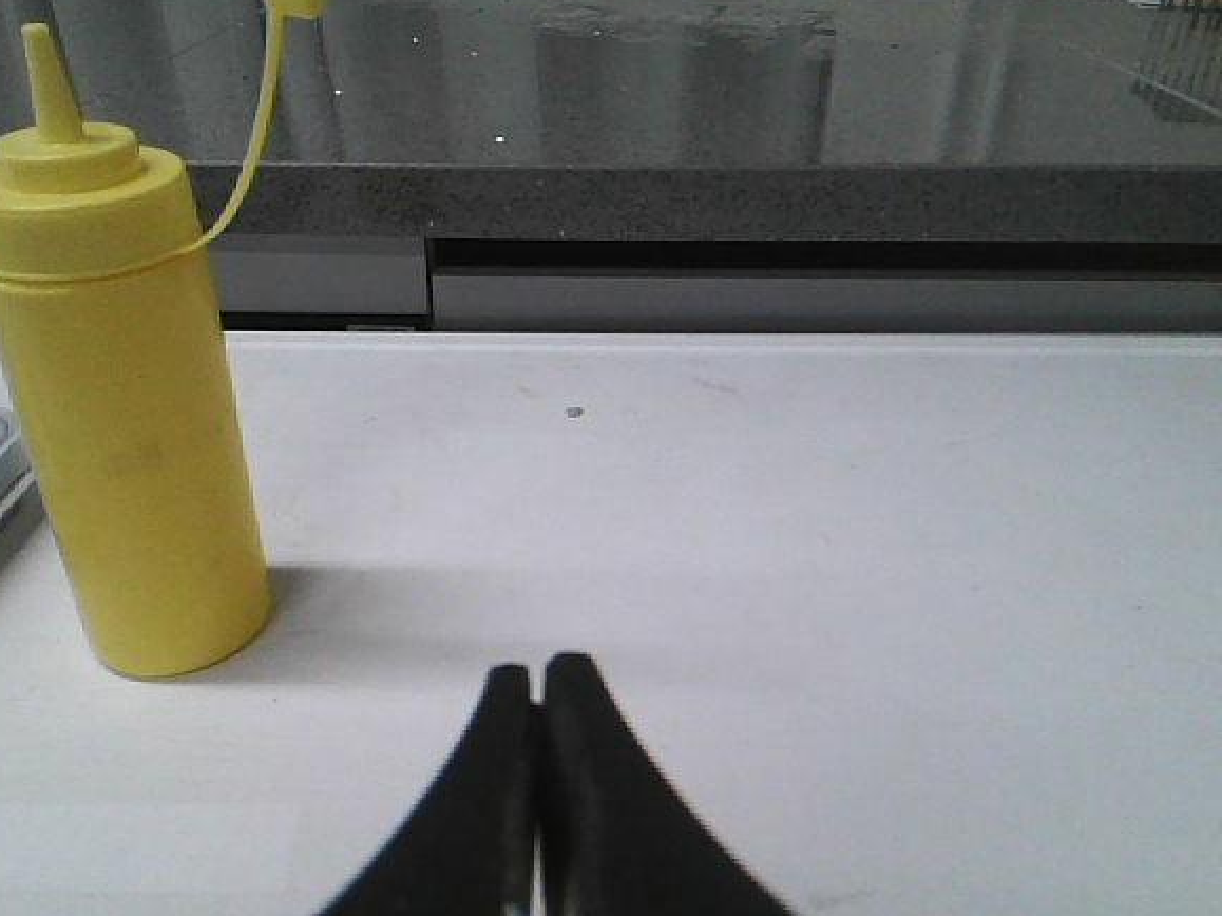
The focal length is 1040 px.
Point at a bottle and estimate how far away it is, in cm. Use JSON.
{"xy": [79, 224], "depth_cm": 26.9}
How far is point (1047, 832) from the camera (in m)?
0.29
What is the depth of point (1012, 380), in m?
0.53
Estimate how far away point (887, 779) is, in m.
0.31
